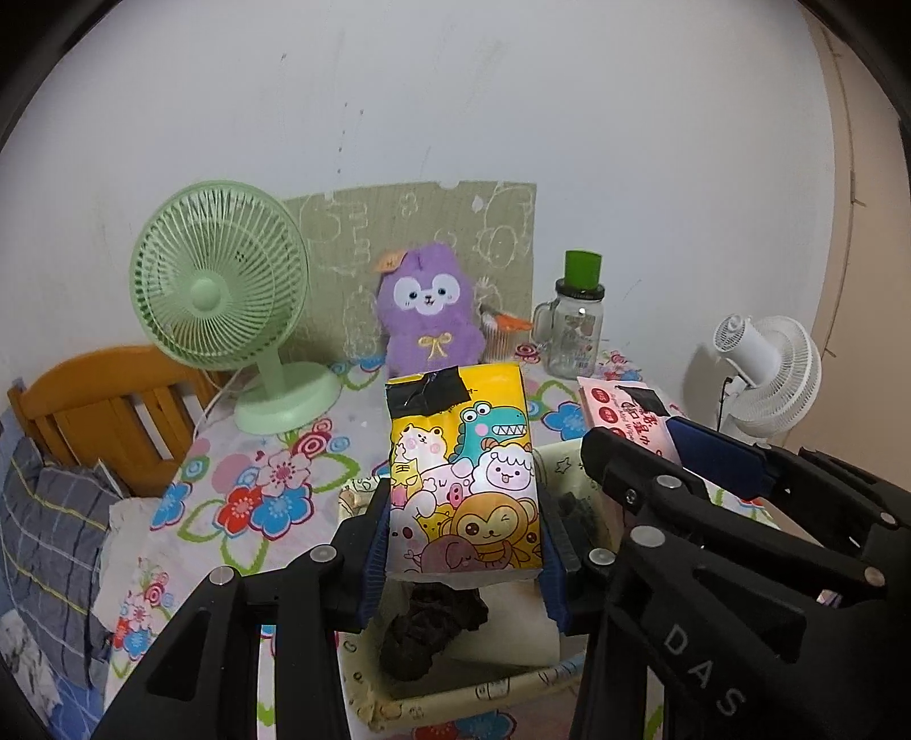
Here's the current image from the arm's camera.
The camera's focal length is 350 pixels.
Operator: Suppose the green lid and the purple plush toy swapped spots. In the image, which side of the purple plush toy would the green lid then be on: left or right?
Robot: left
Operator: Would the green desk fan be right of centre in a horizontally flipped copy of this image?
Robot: yes
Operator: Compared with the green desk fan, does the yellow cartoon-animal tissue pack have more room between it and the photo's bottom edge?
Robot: no
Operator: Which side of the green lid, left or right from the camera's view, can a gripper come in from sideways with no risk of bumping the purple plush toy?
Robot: right
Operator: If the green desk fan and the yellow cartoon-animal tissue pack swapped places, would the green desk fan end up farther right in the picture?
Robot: yes
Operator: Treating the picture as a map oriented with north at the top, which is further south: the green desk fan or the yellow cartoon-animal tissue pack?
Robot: the yellow cartoon-animal tissue pack
